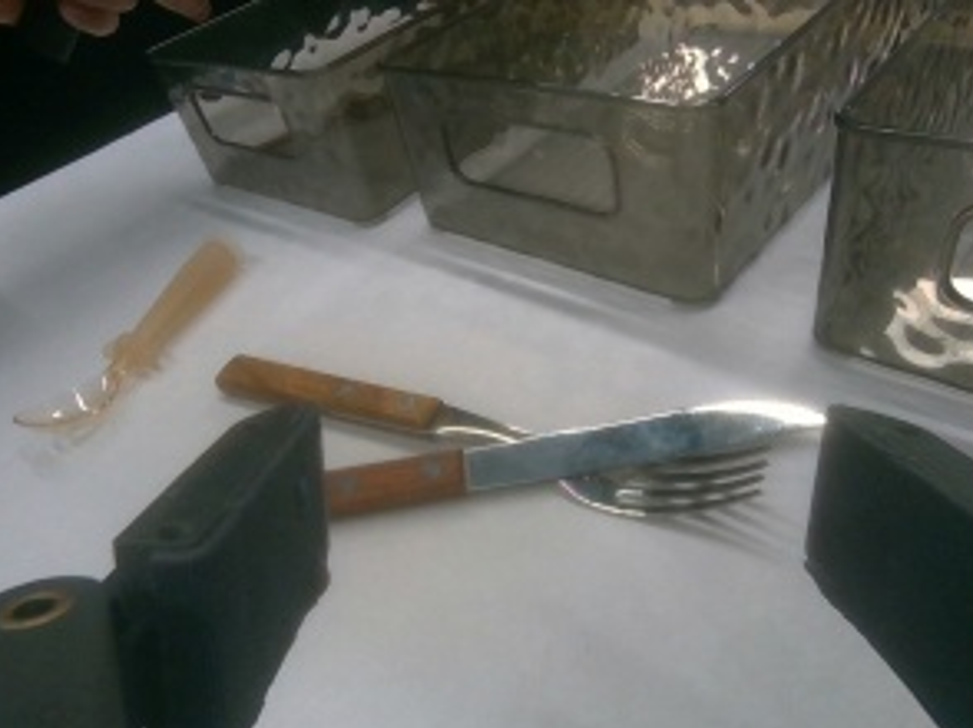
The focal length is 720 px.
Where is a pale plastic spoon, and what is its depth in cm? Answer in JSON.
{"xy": [206, 273], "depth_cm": 33.4}
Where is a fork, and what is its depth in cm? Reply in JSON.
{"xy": [696, 484], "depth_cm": 20.6}
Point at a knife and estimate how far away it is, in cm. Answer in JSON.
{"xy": [723, 428], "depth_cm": 21.8}
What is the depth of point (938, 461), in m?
0.082
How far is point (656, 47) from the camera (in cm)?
44.7
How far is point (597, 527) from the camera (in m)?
0.204
